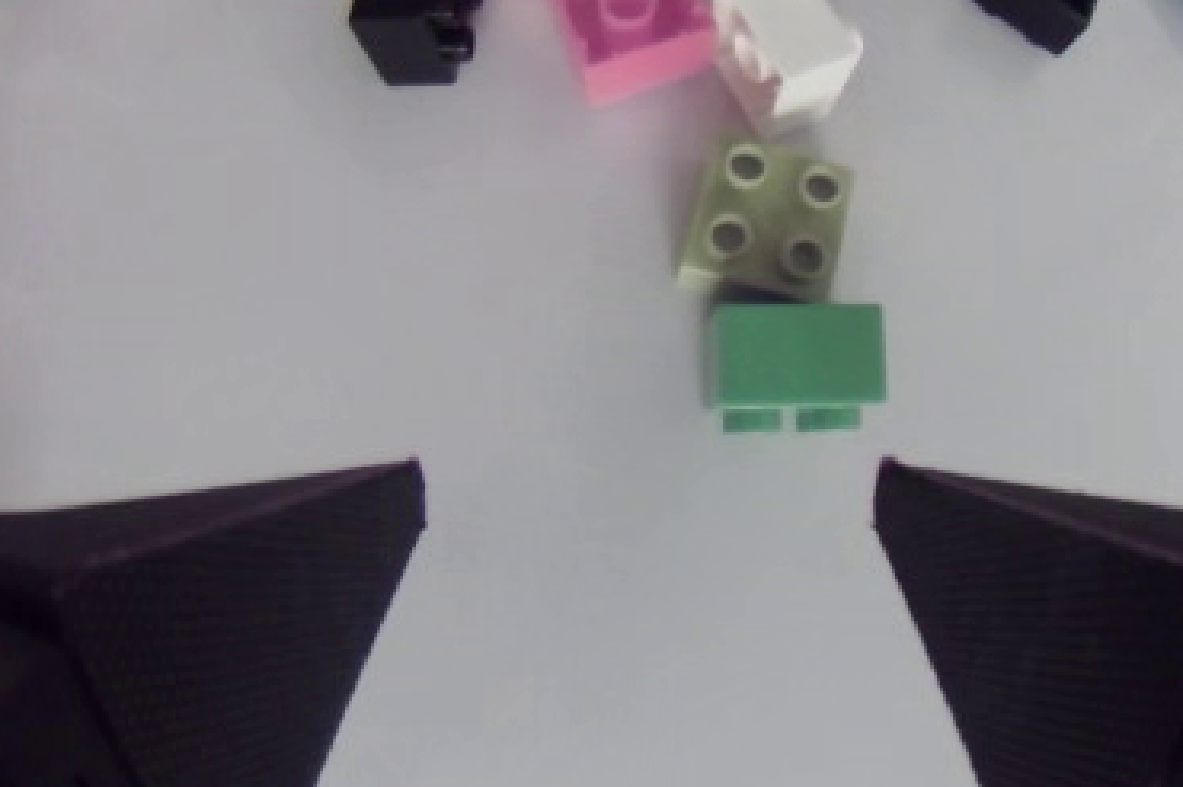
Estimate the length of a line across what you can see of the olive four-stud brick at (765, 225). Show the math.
Actual size ≈ 3.1 cm
Opposite edges: (694, 208), (840, 244)
Size in pixels = √((840 - 694)² + (244 - 208)²) = 150 px
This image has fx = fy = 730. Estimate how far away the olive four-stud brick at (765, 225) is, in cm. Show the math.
Distance from the camera = focal length × actual size / size in pixels = 730 × 3.1 / 150 = 15.1 cm
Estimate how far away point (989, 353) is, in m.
0.163
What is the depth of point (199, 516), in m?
0.062
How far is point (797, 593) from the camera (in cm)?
15.0
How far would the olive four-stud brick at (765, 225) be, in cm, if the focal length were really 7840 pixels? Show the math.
Distance from the camera = focal length × actual size / size in pixels = 7840 × 3.1 / 150 = 162.0 cm
